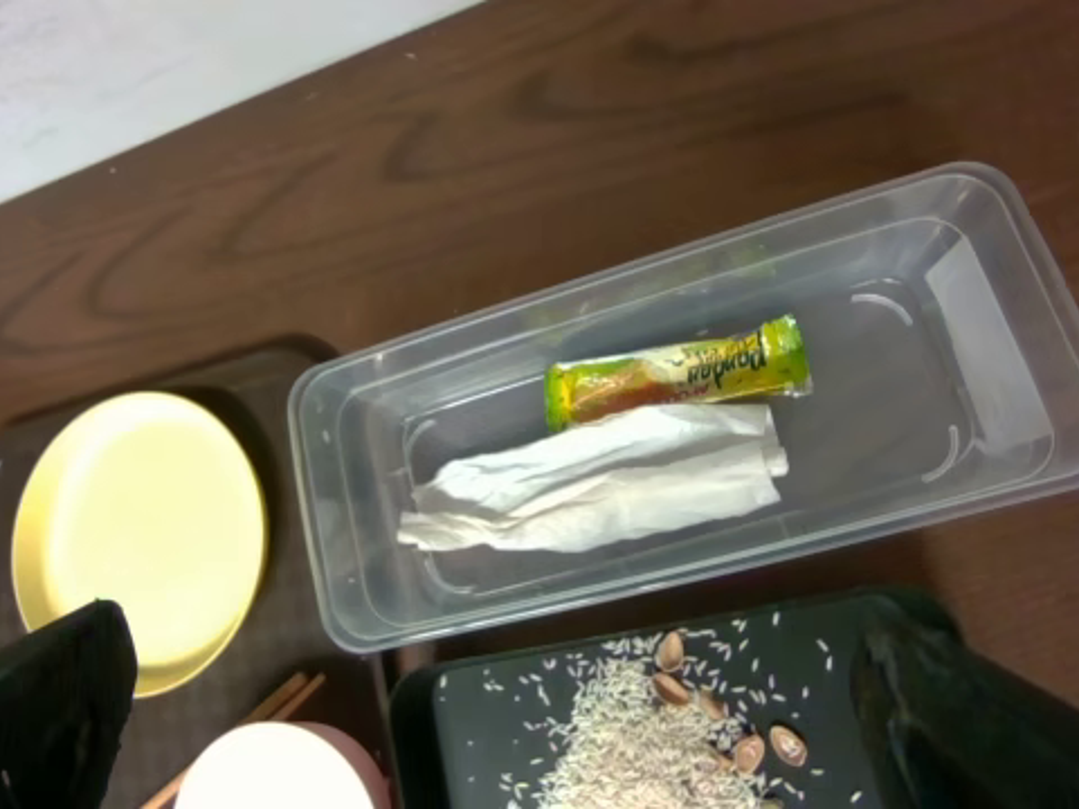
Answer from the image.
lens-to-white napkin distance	35.8 cm
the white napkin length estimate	19.5 cm
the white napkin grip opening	6.2 cm
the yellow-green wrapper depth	36.4 cm
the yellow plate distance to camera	47.3 cm
